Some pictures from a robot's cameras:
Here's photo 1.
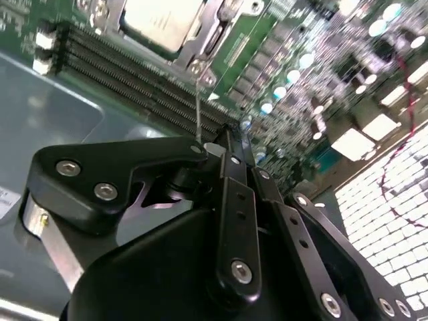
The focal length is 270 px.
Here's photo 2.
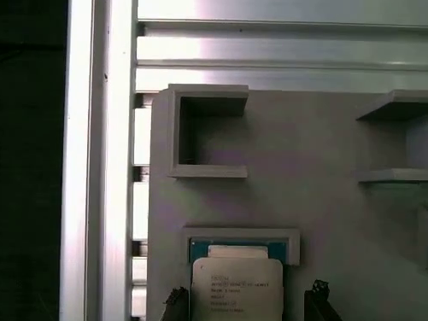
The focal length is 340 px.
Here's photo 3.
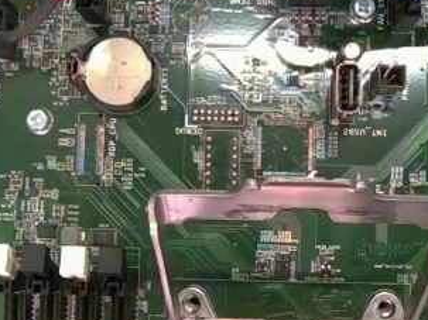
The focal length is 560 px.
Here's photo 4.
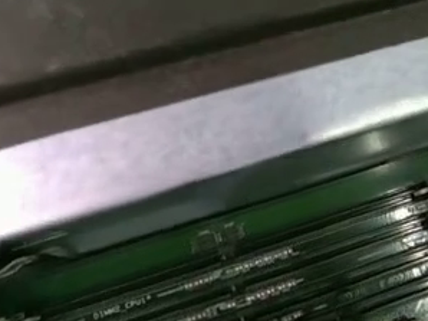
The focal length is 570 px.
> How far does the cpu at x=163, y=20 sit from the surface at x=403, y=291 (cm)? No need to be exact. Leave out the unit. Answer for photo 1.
20
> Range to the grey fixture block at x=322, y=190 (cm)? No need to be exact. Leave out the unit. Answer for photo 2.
17
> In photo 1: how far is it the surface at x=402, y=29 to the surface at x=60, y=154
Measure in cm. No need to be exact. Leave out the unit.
19
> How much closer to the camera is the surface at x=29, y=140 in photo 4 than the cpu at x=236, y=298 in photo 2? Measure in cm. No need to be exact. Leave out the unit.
11
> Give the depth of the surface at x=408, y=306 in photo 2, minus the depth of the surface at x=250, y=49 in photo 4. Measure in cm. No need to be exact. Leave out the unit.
12
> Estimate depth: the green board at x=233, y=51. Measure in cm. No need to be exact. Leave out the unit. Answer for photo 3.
17
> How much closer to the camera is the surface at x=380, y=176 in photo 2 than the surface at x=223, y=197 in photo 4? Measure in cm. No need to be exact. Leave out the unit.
3
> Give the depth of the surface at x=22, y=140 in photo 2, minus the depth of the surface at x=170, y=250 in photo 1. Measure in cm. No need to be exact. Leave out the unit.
97
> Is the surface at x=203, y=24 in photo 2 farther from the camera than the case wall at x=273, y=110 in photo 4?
Yes.
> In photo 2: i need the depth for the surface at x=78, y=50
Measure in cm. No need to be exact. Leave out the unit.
19
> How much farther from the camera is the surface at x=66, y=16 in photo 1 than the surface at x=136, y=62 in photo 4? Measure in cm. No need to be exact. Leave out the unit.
13
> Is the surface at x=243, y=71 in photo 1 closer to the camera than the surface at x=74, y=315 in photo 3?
No.
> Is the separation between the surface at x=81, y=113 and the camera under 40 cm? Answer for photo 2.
Yes.
